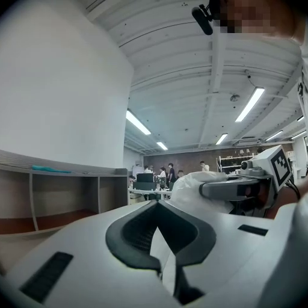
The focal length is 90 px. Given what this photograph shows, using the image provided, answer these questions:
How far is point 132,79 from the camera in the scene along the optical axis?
1.40 m

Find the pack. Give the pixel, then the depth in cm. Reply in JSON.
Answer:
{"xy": [194, 183], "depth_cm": 15.4}

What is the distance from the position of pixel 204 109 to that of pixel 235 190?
9.091 ft

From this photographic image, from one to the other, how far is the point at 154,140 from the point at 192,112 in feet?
6.87

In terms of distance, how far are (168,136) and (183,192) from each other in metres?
4.00

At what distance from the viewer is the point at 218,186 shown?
0.13 meters

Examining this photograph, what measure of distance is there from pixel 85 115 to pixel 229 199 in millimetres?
767

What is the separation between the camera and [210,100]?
1624 mm

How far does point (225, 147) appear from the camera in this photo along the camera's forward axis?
13.851 feet

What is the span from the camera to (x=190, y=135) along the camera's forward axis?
3819mm

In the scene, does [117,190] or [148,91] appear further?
[148,91]

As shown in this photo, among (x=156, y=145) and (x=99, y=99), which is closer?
(x=99, y=99)

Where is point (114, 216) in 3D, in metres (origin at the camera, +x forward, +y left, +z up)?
(0.066, 0.034, -0.054)

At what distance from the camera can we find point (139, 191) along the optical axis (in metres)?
2.66

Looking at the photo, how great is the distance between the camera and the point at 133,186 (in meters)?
2.82

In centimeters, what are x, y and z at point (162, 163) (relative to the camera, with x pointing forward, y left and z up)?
(475.9, -46.1, -52.8)

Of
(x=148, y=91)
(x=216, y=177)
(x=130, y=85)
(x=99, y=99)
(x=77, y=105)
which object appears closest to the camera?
(x=216, y=177)

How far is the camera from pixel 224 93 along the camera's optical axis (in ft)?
4.44
